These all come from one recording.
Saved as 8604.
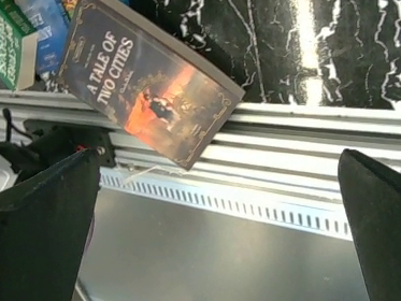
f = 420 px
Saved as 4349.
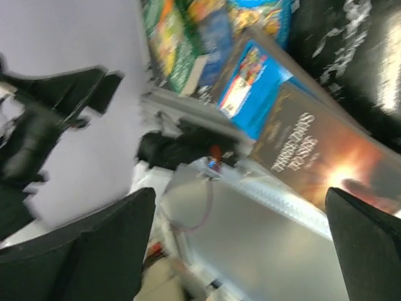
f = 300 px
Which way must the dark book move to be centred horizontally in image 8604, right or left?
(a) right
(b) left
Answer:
a
